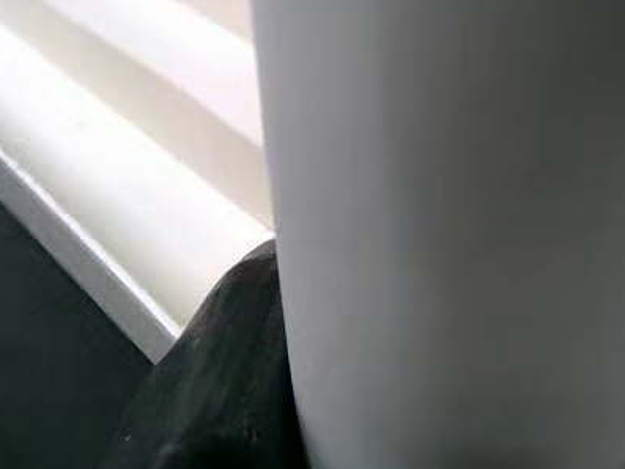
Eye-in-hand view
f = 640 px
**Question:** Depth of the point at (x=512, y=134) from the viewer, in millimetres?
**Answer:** 46 mm

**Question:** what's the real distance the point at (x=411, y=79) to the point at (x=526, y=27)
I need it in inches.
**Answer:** 0.4 in

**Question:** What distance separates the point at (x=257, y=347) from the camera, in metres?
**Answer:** 0.063 m

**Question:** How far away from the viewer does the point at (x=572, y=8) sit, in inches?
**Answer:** 1.6 in

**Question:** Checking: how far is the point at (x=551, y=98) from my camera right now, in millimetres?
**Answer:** 43 mm

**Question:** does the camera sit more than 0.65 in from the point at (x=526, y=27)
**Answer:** yes

